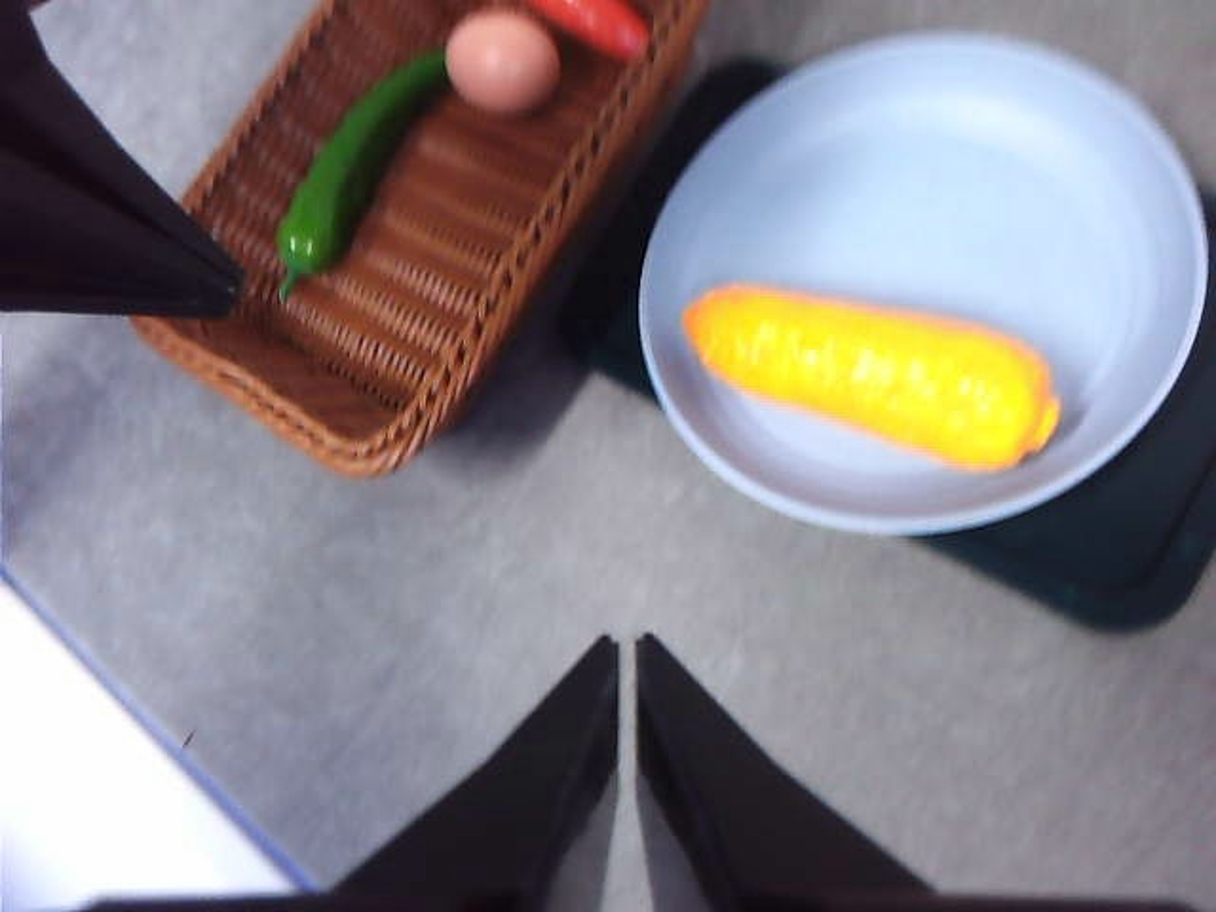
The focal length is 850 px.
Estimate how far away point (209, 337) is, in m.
0.397
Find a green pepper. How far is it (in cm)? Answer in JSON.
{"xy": [331, 198], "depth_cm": 41.9}
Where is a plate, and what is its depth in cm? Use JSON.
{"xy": [960, 175], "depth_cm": 34.8}
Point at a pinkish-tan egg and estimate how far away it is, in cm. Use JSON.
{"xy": [504, 67], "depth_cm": 39.8}
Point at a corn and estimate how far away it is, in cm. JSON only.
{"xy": [956, 390], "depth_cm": 28.5}
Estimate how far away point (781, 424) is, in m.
0.342
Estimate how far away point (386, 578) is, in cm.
38.7
